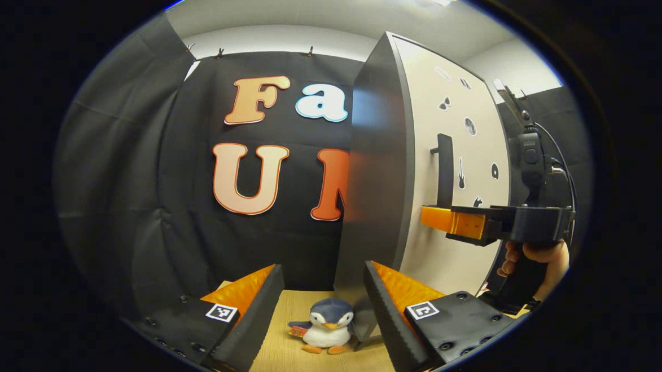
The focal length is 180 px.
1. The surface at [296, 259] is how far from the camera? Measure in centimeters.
63.7 centimeters
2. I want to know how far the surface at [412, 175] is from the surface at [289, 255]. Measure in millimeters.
572 millimeters
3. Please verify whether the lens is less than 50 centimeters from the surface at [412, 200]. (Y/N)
Y
